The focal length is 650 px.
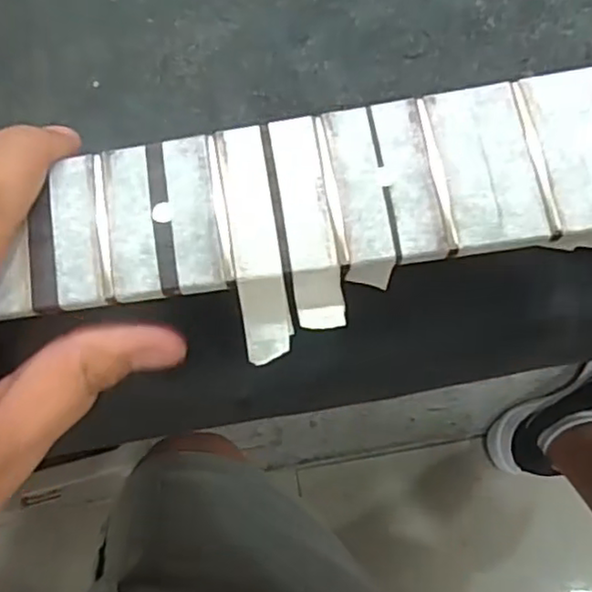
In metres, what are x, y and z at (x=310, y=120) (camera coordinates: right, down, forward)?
(0.004, -0.048, 0.189)

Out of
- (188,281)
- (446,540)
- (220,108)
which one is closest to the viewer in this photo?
(188,281)

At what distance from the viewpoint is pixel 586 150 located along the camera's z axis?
0.183 m

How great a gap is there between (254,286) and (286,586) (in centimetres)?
33.5

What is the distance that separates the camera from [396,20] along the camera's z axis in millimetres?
236

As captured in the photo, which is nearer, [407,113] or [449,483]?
[407,113]

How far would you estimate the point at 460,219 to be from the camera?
177 mm

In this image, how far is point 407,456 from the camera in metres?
0.904

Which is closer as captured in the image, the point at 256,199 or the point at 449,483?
the point at 256,199

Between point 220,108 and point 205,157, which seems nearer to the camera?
point 205,157

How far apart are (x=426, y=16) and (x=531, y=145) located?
0.254 feet

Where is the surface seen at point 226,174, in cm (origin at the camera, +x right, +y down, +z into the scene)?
(-1.9, -3.2, 18.4)

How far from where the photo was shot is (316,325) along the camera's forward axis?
18.0 cm

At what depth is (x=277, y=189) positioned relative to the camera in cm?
18.2

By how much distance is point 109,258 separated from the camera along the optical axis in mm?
175

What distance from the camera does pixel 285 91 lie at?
0.750ft

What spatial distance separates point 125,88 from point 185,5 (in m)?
0.038

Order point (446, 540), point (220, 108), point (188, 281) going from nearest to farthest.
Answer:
point (188, 281) → point (220, 108) → point (446, 540)

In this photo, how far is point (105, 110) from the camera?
228 millimetres

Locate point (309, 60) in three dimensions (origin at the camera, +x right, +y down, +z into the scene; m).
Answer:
(0.004, -0.079, 0.232)

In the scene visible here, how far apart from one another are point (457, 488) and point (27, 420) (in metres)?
0.824

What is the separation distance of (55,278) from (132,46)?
0.101m

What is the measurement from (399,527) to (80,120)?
80.5 cm
